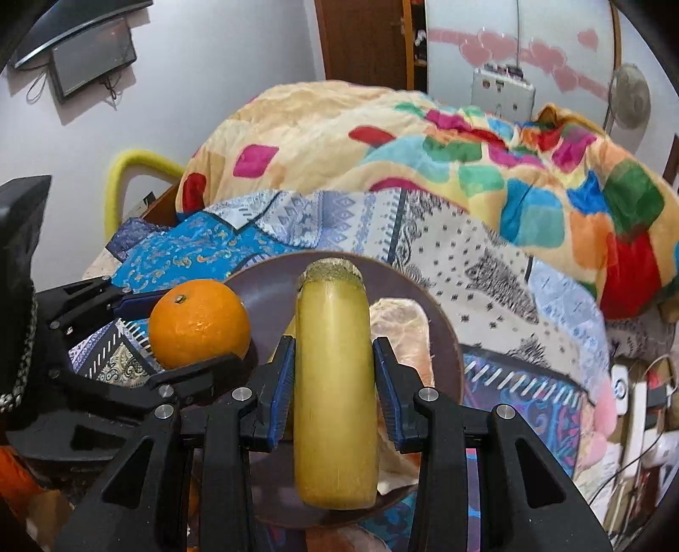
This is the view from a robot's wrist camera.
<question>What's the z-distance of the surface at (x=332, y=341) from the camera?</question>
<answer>I'd say 4.1 in.</answer>
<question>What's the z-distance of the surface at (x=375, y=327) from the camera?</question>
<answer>I'd say 6.1 in.</answer>
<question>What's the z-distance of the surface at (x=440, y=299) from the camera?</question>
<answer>I'd say 8.6 in.</answer>
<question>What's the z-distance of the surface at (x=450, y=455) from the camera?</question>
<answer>I'd say 2.0 in.</answer>
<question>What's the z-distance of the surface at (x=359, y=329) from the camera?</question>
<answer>I'd say 4.3 in.</answer>
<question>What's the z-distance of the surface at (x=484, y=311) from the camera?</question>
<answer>I'd say 7.0 in.</answer>
